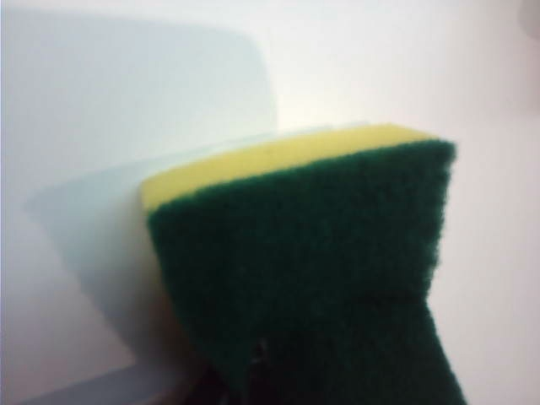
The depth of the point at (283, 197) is 0.079 m.
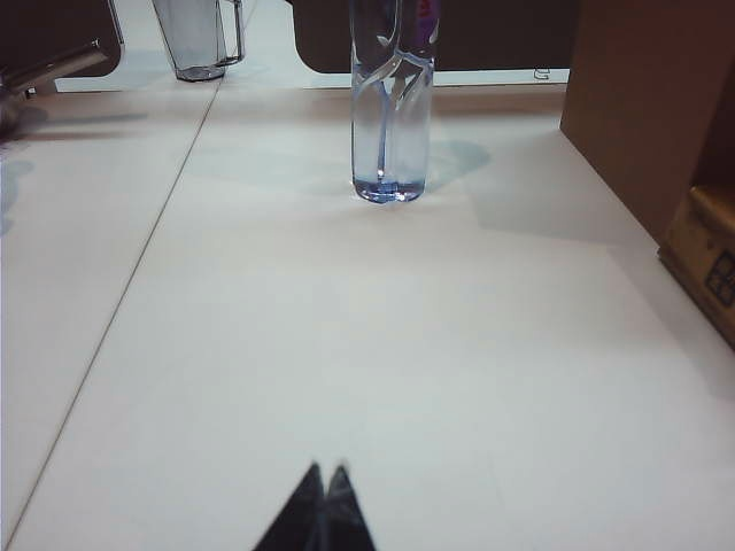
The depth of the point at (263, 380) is 0.278 m.
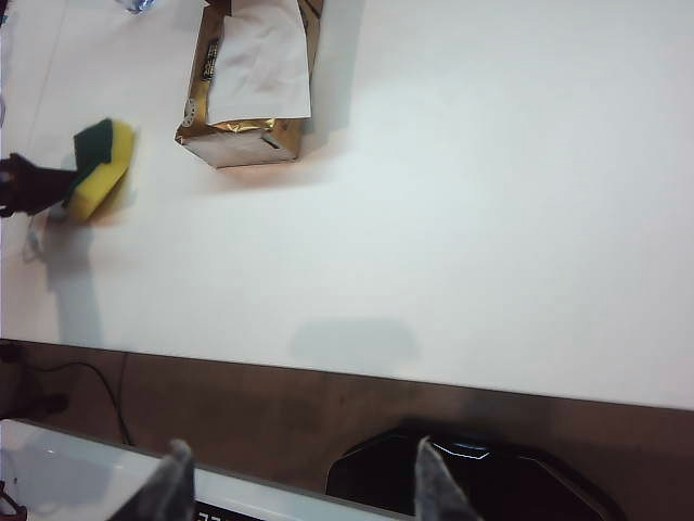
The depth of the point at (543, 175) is 0.325 m.
